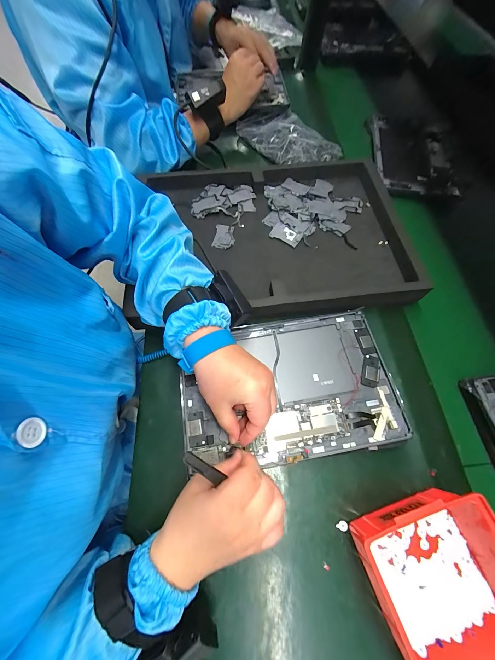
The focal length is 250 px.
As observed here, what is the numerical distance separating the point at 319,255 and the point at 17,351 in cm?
38.1

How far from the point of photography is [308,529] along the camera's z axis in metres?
0.278

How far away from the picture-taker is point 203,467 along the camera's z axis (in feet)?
0.738

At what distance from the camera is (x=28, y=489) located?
0.181m

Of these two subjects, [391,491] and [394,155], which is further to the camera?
[394,155]

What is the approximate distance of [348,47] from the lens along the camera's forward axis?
0.711 m

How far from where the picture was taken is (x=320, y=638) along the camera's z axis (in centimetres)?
24.4

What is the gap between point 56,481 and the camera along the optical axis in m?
0.195

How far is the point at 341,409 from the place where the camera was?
302 mm

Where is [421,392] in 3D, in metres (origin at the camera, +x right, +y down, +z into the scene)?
(0.228, 0.082, 0.334)

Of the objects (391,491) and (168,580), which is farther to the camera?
(391,491)

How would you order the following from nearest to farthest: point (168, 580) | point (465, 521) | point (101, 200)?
point (168, 580)
point (101, 200)
point (465, 521)

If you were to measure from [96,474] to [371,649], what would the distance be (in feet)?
1.005

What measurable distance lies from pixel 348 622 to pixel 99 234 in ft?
1.475

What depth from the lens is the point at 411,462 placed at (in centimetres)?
30.1

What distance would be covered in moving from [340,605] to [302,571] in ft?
0.144

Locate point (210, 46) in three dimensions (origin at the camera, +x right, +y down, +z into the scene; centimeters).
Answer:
(-8.6, -66.8, 59.8)

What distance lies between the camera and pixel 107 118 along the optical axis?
0.399 m

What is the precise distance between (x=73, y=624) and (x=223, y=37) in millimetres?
938

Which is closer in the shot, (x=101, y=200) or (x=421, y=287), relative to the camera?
(x=101, y=200)

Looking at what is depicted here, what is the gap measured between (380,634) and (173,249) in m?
0.441

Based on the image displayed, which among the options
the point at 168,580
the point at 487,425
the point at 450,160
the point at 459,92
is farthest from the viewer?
the point at 459,92

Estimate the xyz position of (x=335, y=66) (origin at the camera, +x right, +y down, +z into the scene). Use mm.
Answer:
(249, -743, 717)
